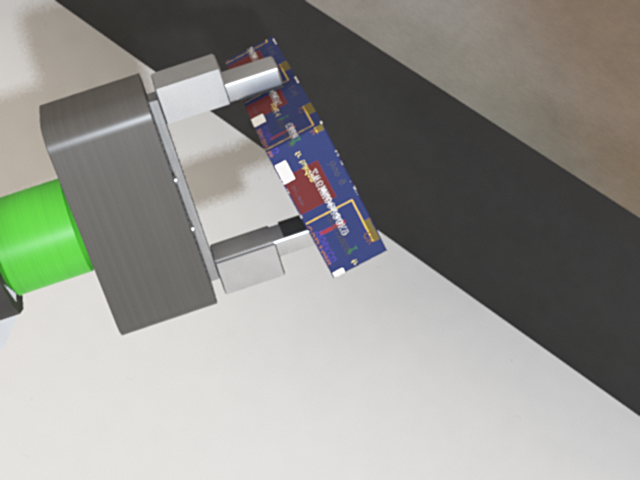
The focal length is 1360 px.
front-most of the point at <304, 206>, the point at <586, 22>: point at <304, 206>
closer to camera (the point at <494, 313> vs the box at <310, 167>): box at <310, 167>
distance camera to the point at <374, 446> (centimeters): 106.4
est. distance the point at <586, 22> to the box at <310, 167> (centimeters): 156.5
